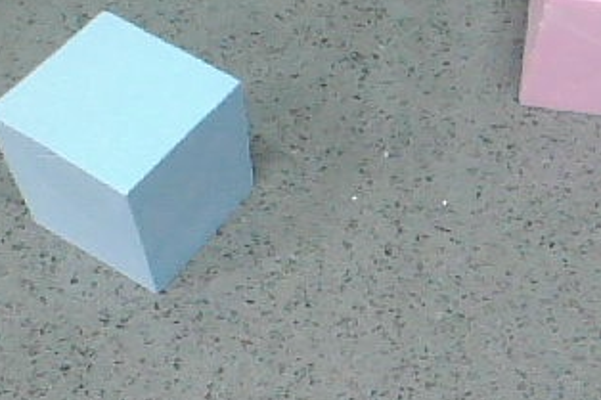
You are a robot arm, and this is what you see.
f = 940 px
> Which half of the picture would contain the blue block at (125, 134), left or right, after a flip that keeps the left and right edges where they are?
left
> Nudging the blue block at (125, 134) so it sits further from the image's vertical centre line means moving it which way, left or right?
left
